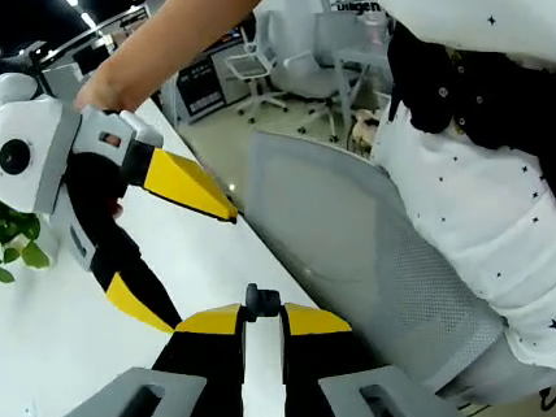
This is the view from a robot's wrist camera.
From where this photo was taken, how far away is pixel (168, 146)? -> approximately 84 centimeters
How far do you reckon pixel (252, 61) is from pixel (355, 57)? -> approximately 117 centimeters
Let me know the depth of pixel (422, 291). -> approximately 24 centimeters
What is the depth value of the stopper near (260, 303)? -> approximately 12 centimeters
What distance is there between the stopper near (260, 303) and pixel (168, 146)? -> approximately 84 centimeters
